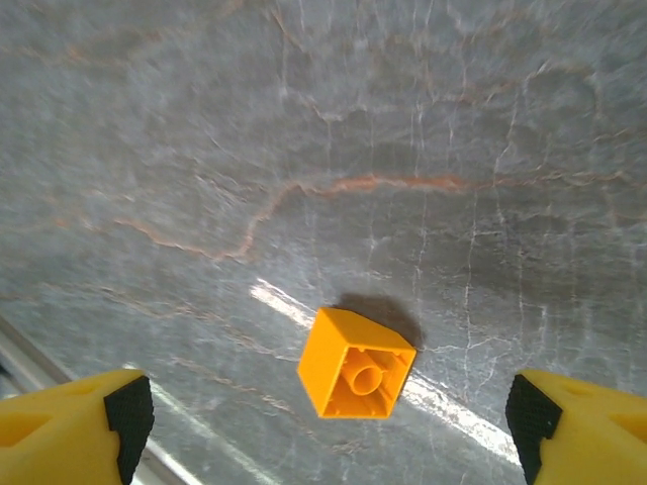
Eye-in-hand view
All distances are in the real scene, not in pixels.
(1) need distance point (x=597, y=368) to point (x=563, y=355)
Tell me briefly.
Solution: 1.1 cm
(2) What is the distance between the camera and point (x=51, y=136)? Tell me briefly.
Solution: Maybe 24.6 cm.
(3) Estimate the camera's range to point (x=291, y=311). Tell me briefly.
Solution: That's 18.2 cm.
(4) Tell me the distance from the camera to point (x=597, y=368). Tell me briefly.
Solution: Approximately 13.4 cm.
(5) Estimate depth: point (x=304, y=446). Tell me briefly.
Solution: It's roughly 18.3 cm from the lens.
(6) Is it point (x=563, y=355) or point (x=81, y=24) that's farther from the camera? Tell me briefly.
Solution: Point (x=81, y=24) is further.
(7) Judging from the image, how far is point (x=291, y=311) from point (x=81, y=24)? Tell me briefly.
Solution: Around 20.9 cm.
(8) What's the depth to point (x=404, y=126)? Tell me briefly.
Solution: Close to 15.6 cm.
